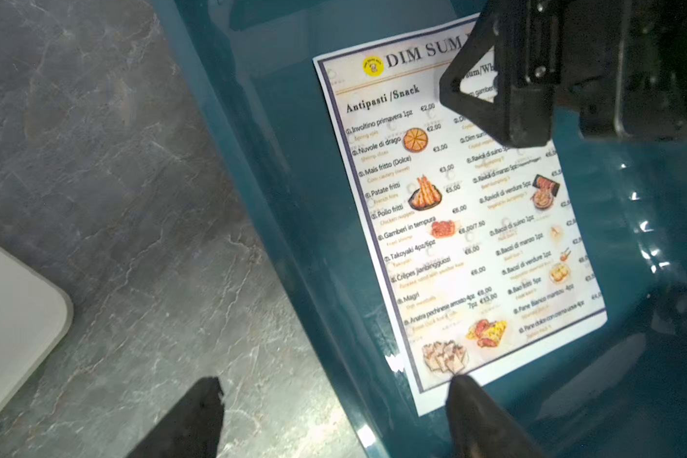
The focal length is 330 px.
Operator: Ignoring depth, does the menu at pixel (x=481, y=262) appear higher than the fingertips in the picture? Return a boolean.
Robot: true
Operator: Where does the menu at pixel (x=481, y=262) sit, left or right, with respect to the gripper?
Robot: right
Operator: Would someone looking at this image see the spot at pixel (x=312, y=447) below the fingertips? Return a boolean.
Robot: true
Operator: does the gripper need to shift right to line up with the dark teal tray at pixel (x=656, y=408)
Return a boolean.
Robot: true
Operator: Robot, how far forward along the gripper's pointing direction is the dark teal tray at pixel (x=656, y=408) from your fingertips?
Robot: about 5.4 cm
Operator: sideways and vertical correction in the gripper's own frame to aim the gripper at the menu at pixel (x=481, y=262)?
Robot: right: 9.5 cm and down: 3.1 cm
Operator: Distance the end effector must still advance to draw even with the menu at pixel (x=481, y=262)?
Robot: about 10.6 cm
